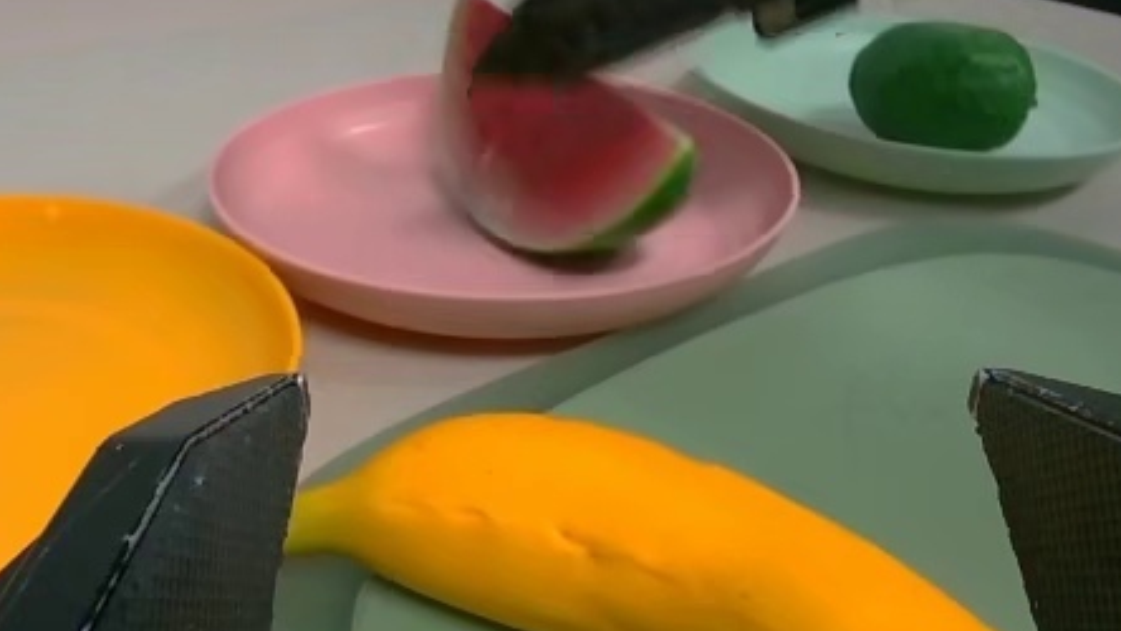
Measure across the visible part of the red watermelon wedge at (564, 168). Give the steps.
True span: about 8.2 cm
Edges: (439, 85), (651, 227)
Span in the image = sqrt((651 - 439)^2 + (227 - 85)^2) = 255 px
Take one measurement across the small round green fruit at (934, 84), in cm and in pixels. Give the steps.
True span: about 7.2 cm
Edges: (849, 77), (1035, 93)
Span in the image = sqrt((1035 - 849)^2 + (93 - 77)^2) = 187 px
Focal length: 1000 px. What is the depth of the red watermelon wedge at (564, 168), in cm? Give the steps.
Depth = focal length * true span / span in the image = 1000 * 8.2 / 255 = 32.2 cm
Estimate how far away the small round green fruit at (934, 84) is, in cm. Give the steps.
Depth = focal length * true span / span in the image = 1000 * 7.2 / 187 = 38.5 cm
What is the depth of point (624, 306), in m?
0.272
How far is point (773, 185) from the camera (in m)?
0.335
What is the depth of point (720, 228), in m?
0.332
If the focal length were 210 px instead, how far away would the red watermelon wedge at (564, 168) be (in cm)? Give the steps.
Depth = focal length * true span / span in the image = 210 * 8.2 / 255 = 6.8 cm
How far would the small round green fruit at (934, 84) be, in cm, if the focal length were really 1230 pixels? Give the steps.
Depth = focal length * true span / span in the image = 1230 * 7.2 / 187 = 47.4 cm
